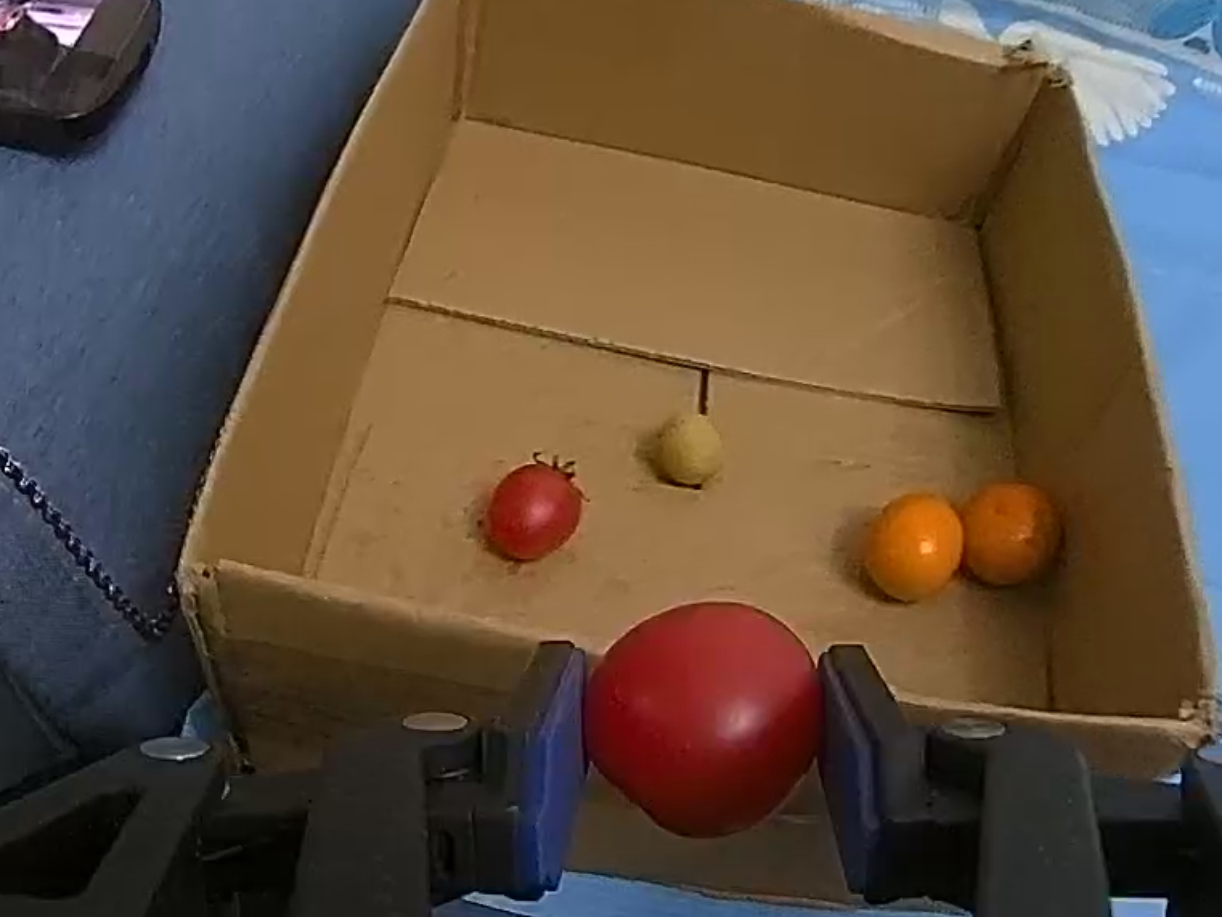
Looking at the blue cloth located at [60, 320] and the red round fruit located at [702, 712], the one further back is the blue cloth.
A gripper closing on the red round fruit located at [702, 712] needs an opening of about 2.8 centimeters.
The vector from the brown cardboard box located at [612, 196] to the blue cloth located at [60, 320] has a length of 29.5 centimeters.
